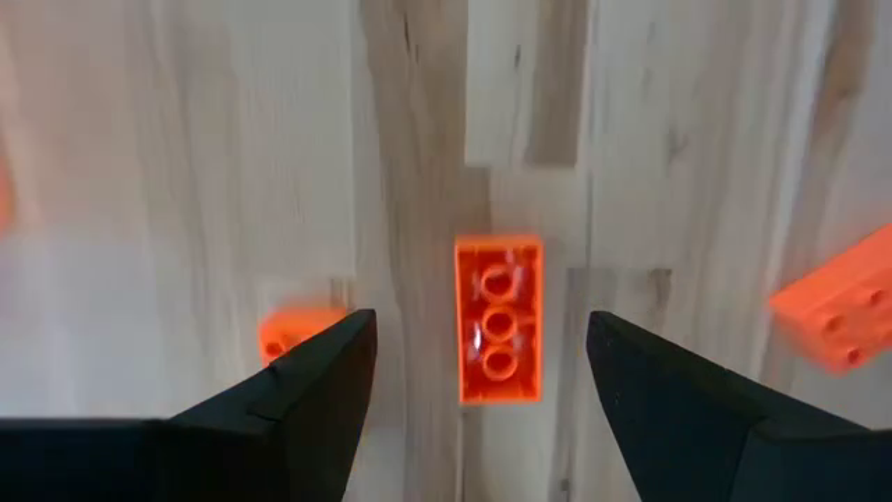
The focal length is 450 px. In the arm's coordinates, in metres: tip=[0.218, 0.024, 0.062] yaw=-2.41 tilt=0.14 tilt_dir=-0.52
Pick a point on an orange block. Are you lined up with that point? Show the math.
Orange block: pixel (499, 278)
Where the gripper would land: (485, 276)
Error right in the picture ≈ 0.006 m
Error up in the picture ≈ -0.001 m
Picture right, in the arm's axes = (cos(yaw), sin(yaw)) = (cos(-2.41), sin(-2.41)) = (-0.744, -0.668)
Picture up, in the arm's axes = (-sin(yaw), cos(yaw)) = (0.668, -0.744)
Move = error right × picture right + error up × picture up = 0.006 × (-0.744, -0.668) + (-0.001) × (0.668, -0.744) = (-0.005, -0.003) m
Goal = tip + move = (0.218, 0.024) + (-0.005, -0.003) = (0.213, 0.021) m
Distance to move = √((-0.005)² + (-0.003)²) = 0.006 m
Lined up (within 0.02 m)? 0.006 < 0.02, so yes
